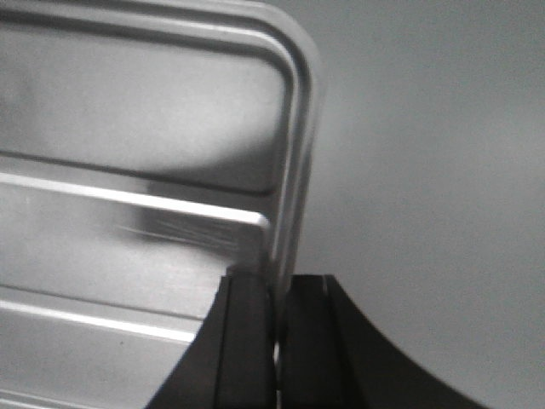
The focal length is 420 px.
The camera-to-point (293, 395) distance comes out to 7.4 centimetres.
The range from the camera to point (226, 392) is 7.0 centimetres.
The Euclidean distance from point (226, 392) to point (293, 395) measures 1.2 centimetres.
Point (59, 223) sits 14.5 centimetres from the camera.
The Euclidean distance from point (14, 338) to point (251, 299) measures 10.9 centimetres.
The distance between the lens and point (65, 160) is 14.0 centimetres.
